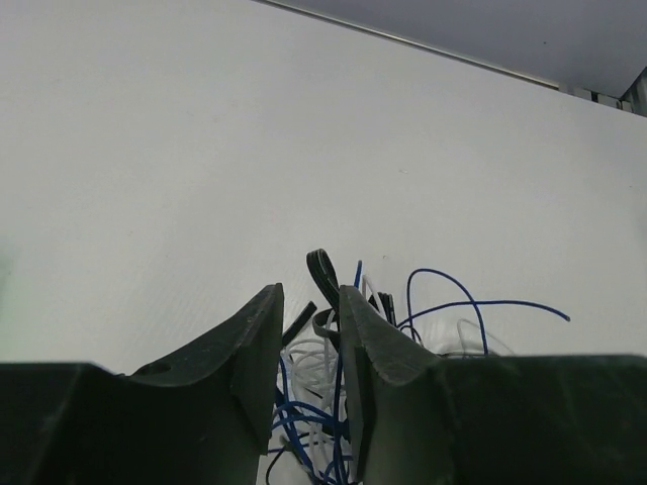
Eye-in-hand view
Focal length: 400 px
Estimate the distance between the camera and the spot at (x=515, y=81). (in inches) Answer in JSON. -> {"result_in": 17.5}
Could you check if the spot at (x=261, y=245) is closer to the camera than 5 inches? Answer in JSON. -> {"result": false}
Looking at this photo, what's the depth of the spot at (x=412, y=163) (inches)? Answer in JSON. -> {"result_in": 13.9}
